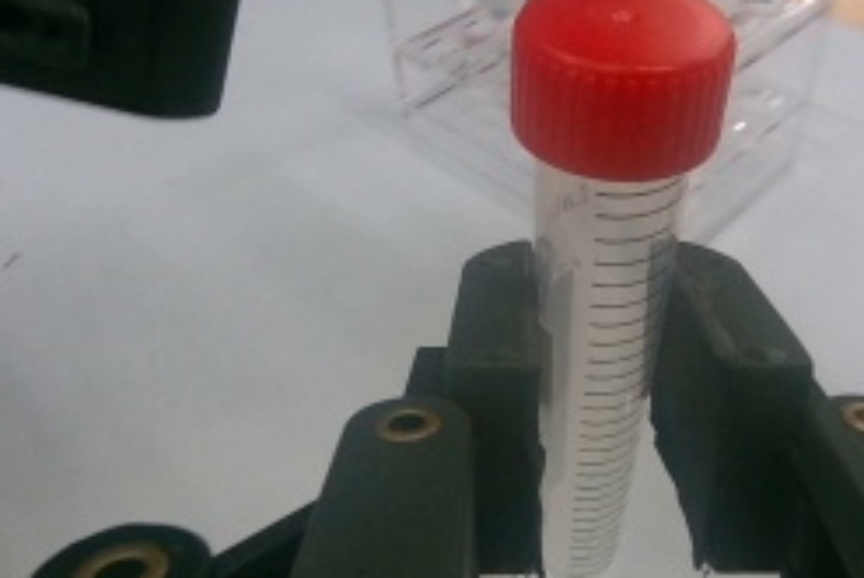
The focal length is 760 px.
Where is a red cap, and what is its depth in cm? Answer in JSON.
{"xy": [620, 43], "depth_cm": 6.2}
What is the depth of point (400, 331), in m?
0.26
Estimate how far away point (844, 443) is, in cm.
6.9
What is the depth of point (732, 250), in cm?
28.0
